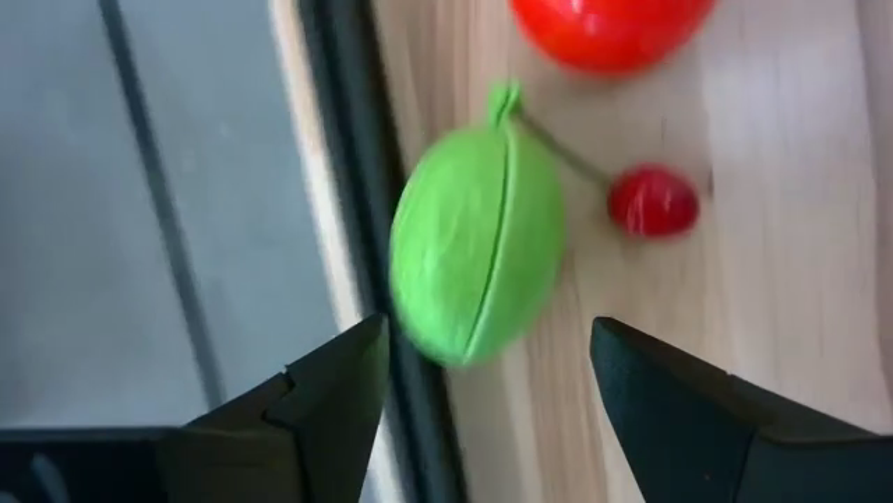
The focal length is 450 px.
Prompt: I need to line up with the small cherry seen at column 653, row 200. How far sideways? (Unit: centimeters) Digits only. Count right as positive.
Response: 4.6

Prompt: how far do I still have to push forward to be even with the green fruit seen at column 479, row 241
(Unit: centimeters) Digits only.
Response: 1.3

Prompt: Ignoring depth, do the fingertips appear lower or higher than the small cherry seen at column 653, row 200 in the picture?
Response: lower

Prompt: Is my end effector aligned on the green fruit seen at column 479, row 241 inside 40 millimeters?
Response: yes

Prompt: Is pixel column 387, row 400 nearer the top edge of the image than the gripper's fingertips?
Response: no

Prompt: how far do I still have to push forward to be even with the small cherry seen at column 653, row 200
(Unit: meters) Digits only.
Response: 0.026

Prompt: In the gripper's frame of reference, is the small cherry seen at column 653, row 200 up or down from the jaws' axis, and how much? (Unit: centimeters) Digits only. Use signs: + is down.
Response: -2.7

